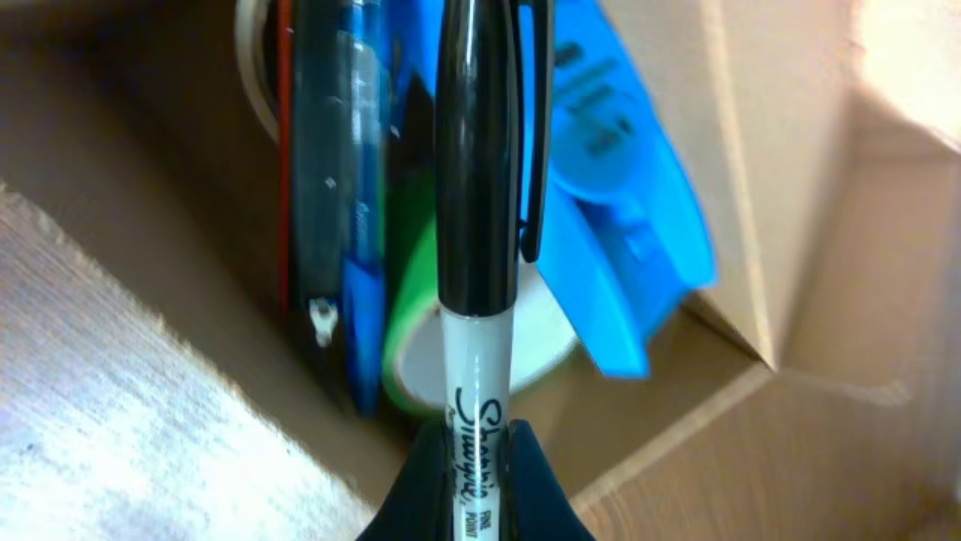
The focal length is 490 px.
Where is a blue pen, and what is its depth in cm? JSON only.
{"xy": [362, 36], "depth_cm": 11.3}
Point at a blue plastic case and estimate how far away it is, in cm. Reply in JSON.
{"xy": [625, 260], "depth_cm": 15.0}
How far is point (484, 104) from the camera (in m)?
0.070
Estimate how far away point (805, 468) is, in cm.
44.6
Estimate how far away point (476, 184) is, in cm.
7.4
